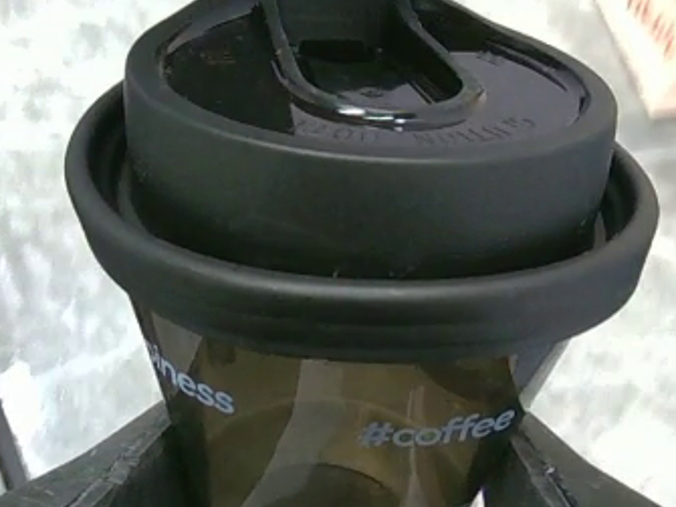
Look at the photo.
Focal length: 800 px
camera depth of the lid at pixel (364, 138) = 92 mm
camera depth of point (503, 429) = 116 mm
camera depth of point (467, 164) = 87 mm
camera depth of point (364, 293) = 87 mm
